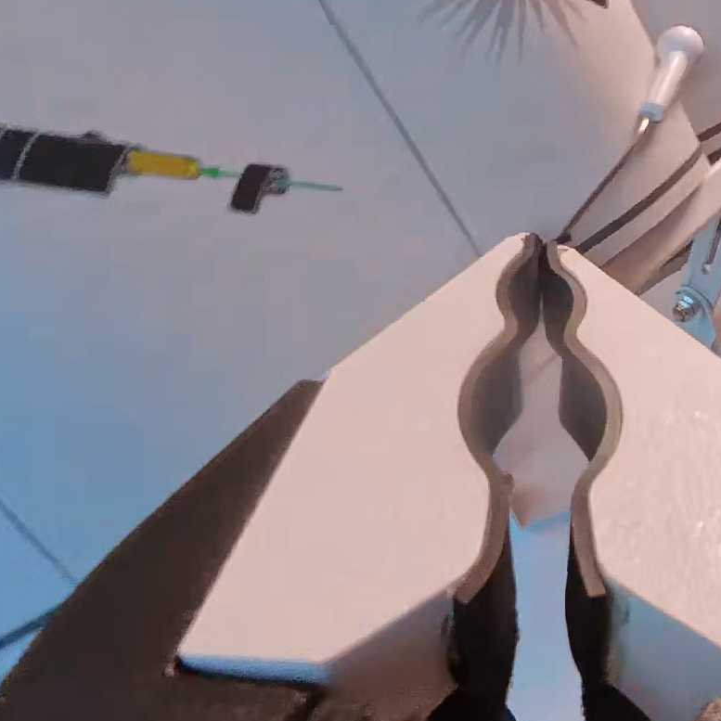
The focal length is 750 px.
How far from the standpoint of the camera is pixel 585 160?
0.477 ft

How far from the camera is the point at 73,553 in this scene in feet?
0.463

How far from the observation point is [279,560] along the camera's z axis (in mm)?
79

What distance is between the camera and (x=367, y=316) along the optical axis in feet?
0.454

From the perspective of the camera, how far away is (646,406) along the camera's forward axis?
0.287ft

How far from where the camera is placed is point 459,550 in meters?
0.075

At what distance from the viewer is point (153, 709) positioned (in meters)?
0.069
